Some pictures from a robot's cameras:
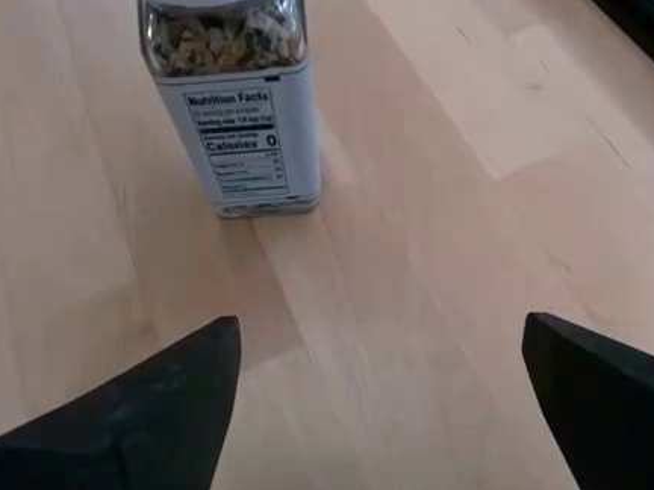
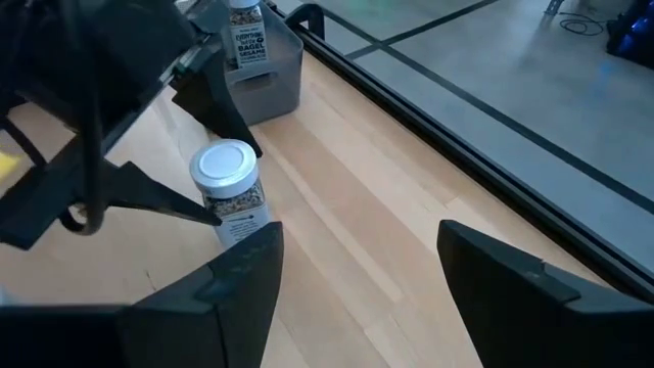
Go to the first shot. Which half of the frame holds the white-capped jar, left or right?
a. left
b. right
a
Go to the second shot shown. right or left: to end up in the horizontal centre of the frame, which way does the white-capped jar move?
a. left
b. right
b
